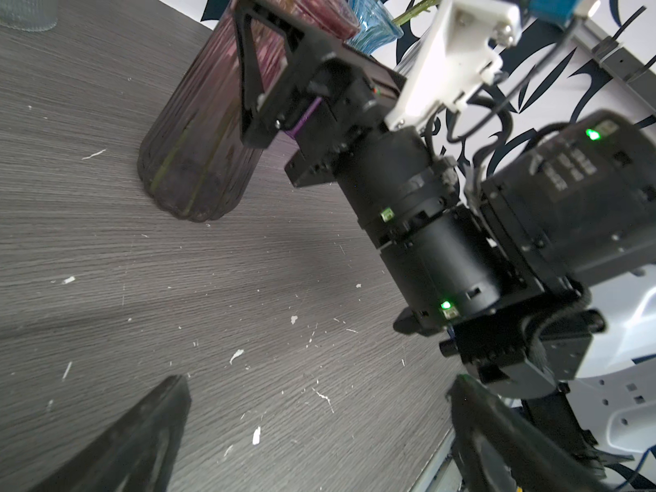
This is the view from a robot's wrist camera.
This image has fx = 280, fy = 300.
Where along the depth axis is the point at (90, 193), counting from the camera? Tell me briefly.
Somewhere near 22.2 cm.
In this picture, how far from the camera is the point at (19, 311)? Tell me briefly.
Around 16.4 cm.
How far off is the point at (5, 40) from whoever took this picture? Tell me briefly.
Maybe 23.2 cm.
What's the depth to the black motor housing @ (593, 179)? Tell me briefly.
11.4 cm or so.
the depth at the point at (414, 147)? Tell me briefly.
Close to 15.0 cm.
What is the direct line distance between the point at (299, 242) and the black motor housing @ (593, 179)? Tell me briefly.
Approximately 29.5 cm.
